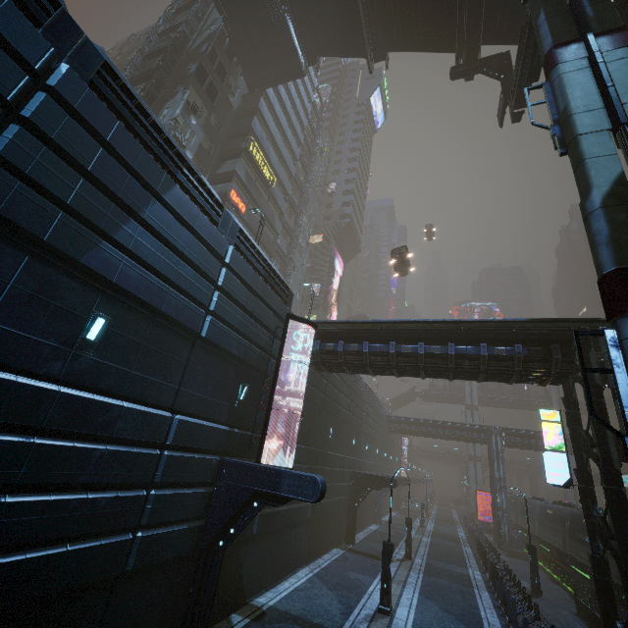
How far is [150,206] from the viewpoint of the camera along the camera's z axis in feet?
26.8

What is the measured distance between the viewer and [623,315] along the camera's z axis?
6637 mm

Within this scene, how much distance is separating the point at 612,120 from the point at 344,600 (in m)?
19.9

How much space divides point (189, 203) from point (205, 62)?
25132 mm

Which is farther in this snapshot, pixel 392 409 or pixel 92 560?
pixel 392 409

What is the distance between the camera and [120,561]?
23.8ft

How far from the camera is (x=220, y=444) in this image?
416 inches

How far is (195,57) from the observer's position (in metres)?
26.2

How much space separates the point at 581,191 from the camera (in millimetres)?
8461

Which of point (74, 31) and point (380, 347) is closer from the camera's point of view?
point (74, 31)

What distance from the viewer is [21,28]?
223 inches

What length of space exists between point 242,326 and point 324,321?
19.1 feet

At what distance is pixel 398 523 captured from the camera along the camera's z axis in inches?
1449

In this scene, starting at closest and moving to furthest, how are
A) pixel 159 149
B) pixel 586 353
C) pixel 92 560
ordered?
pixel 92 560
pixel 159 149
pixel 586 353

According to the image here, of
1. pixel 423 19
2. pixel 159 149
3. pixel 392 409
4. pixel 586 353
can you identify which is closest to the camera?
pixel 159 149

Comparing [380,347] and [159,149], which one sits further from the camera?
[380,347]

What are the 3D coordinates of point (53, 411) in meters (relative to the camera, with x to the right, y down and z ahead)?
(-5.02, 1.88, 6.05)

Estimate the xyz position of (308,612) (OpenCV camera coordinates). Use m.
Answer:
(-0.21, 11.56, 12.15)

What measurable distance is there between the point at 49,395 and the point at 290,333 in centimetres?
1046

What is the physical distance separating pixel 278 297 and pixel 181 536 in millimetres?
9253

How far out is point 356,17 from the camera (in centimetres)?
2352

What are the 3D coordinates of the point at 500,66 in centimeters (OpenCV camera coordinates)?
(1198, -1588, 2012)

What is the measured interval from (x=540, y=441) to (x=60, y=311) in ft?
148
